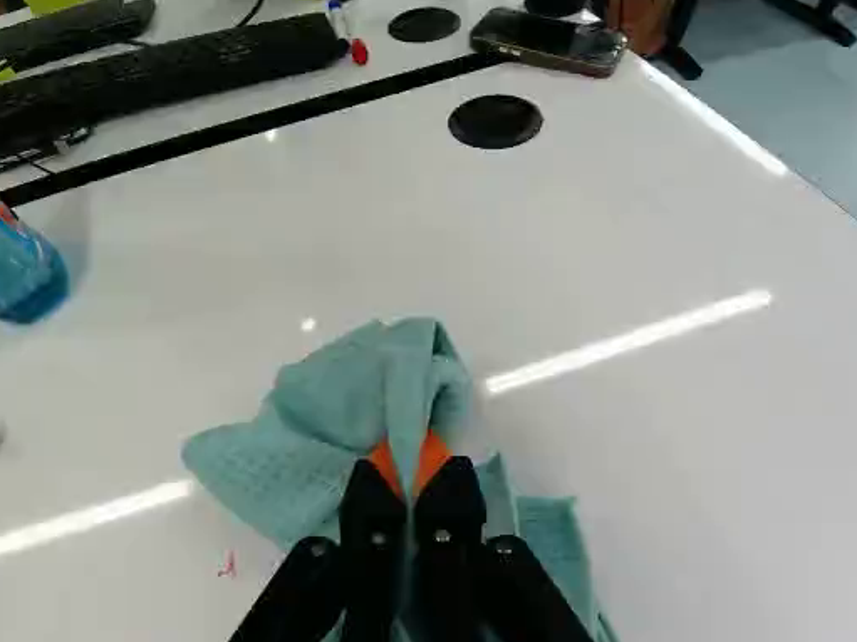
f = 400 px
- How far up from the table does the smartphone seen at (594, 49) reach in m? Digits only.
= 0.017
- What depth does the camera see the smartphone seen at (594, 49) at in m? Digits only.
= 0.421
